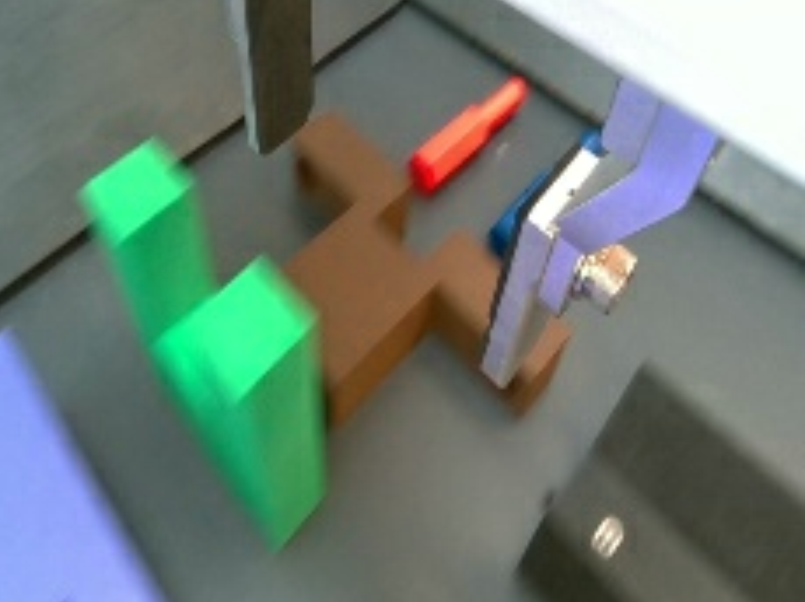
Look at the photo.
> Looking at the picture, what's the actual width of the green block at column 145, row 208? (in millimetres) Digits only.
34
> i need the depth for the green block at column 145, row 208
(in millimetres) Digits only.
203
